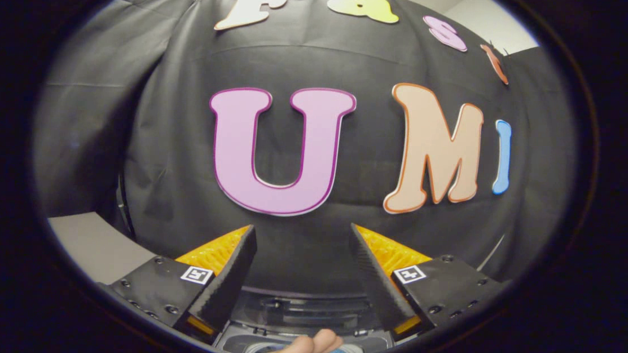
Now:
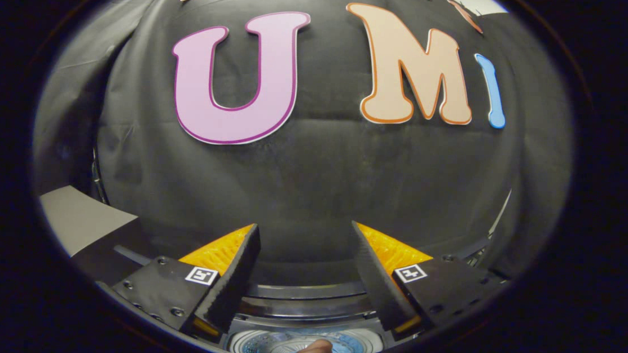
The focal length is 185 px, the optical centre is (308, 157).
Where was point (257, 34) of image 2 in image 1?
[302, 114]
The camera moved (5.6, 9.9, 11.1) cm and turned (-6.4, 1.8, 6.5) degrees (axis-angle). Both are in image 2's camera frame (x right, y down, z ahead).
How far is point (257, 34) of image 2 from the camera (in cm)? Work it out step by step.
In image 1: (302, 114)
Lens distortion: too large to triangulate
Estimated depth ≈ 25.1 cm
